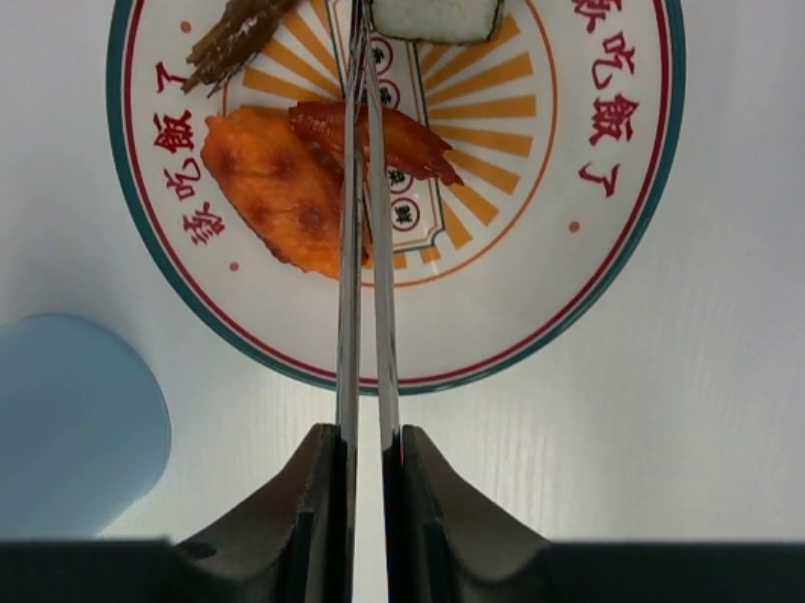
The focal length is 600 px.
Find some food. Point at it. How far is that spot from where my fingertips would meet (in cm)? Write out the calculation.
Where the fingertips would meet: at (368, 440), depth ≈ 14.9 cm
Food: at (476, 23), depth ≈ 18.5 cm
Ahead = object depth − fingertip depth = 18.5 − 14.9 = 3.6 cm
Right of the fingertips ≈ 3.3 cm
Down from the fingertips ≈ -12.6 cm
Straight-line distance = √(ahead² + right² + down²) = √(3.6² + 3.3² + (-12.6)²) = 13.5 cm
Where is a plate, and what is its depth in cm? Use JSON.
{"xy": [560, 112], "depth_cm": 20.2}
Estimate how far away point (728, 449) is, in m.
0.230
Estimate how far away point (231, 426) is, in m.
0.277
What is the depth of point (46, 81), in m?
0.247
